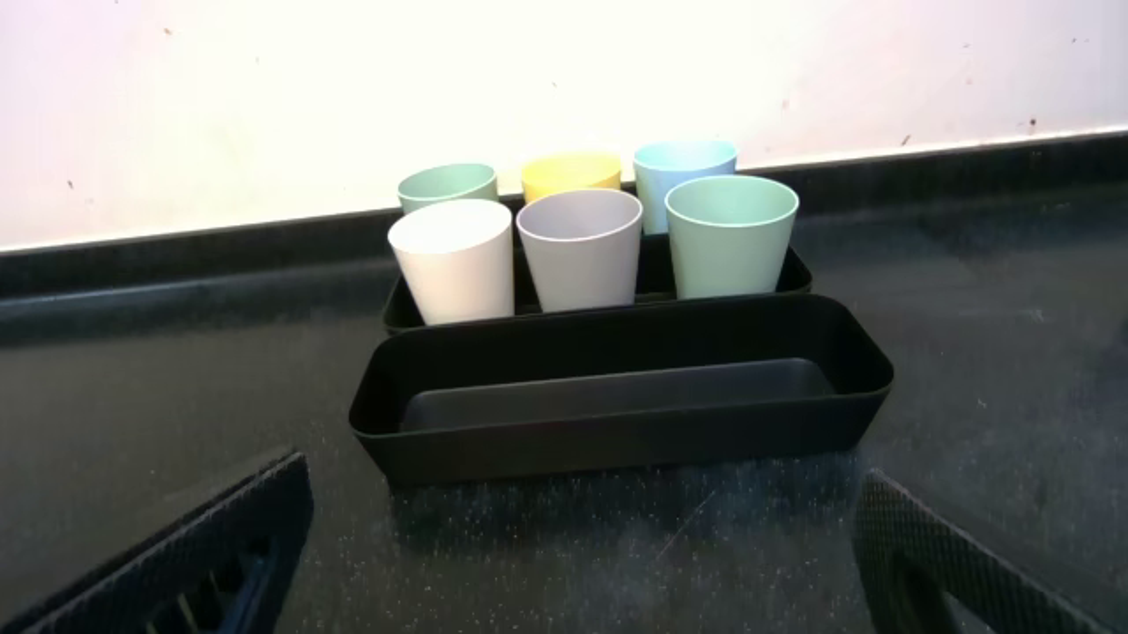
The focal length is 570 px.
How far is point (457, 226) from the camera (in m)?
0.38
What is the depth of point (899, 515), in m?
0.09
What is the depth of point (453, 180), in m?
0.43
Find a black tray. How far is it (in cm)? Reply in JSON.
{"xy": [730, 377], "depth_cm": 32.7}
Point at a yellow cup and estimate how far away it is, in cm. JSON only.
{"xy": [577, 169], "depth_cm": 41.8}
